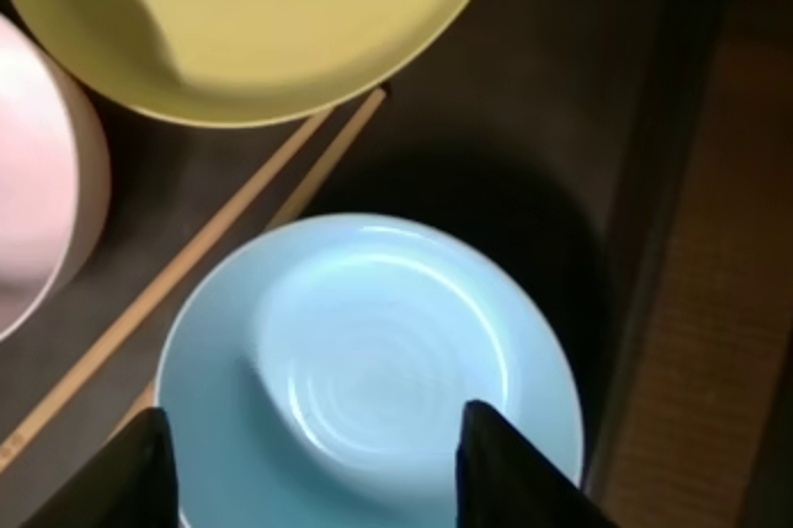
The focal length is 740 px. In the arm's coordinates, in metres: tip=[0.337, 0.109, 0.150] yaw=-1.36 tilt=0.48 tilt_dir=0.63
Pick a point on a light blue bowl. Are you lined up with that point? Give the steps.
Light blue bowl: at (357, 325)
Spot straight below the gripper: (401, 307)
Gap right in the picture ≈ -0.015 m
Gap up in the picture ≈ -0.007 m
Picture right, in the arm's axes = (cos(yaw), sin(yaw)) = (cos(-1.36), sin(-1.36)) = (0.209, -0.978)
Picture up, in the arm's axes = (-sin(yaw), cos(yaw)) = (0.978, 0.209)
Move = gap right × picture right + gap up × picture up = -0.015 × (0.209, -0.978) + (-0.007) × (0.978, 0.209) = (-0.010, 0.013) m
Target = tip + move = (0.337, 0.109) + (-0.010, 0.013) = (0.327, 0.122) m
Length of the move = √((-0.010)² + 0.013²) = 0.016 m
Lined up (within 0.02 m)? 0.016 < 0.02, so yes
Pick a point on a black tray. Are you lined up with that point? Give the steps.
Black tray: at (524, 142)
Spot straight below the gripper: (401, 307)
Gap right in the picture ≈ 0.039 m
Gap up in the picture ≈ 0.054 m
Picture right, in the arm's axes = (cos(yaw), sin(yaw)) = (cos(-1.36), sin(-1.36)) = (0.209, -0.978)
Picture up, in the arm's axes = (-sin(yaw), cos(yaw)) = (0.978, 0.209)
Move = gap right × picture right + gap up × picture up = 0.039 × (0.209, -0.978) + 0.054 × (0.978, 0.209) = (0.061, -0.027) m
Target = tip + move = (0.337, 0.109) + (0.061, -0.027) = (0.398, 0.082) m
Length of the move = √(0.061² + (-0.027)²) = 0.067 m
Lined up (within 0.02 m)? 0.067 ≥ 0.02, so no
